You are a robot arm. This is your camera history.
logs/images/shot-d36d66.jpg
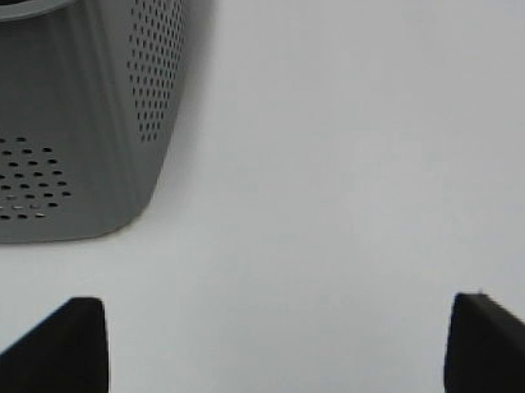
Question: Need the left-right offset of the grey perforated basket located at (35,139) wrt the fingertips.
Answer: Left by 127 mm.

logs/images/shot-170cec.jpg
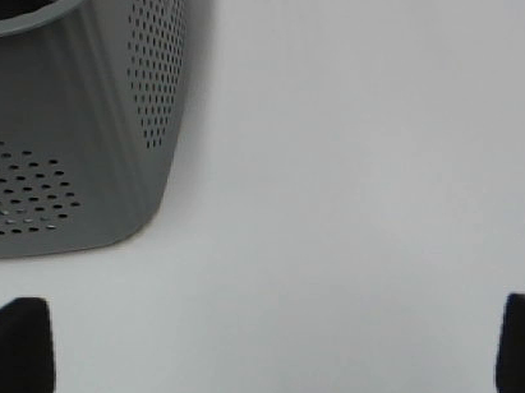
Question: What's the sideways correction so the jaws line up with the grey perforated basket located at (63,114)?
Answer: Left by 106 mm.

